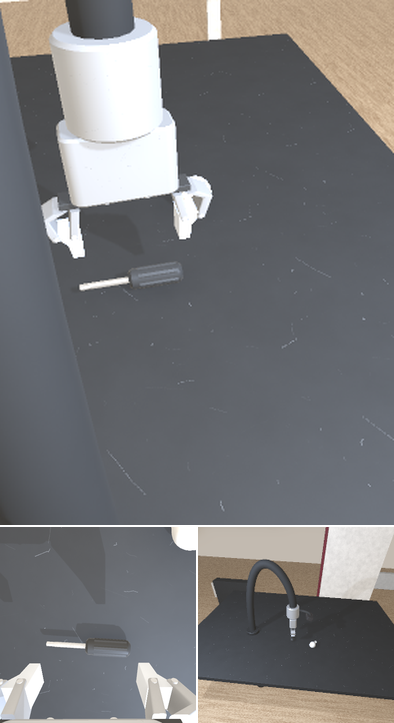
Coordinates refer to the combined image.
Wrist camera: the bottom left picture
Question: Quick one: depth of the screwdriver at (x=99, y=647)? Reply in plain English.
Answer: 6.6 in or so.

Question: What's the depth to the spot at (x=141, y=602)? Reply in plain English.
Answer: Looks like 6.6 in.

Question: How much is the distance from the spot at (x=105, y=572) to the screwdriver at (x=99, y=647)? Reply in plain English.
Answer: 3.3 in

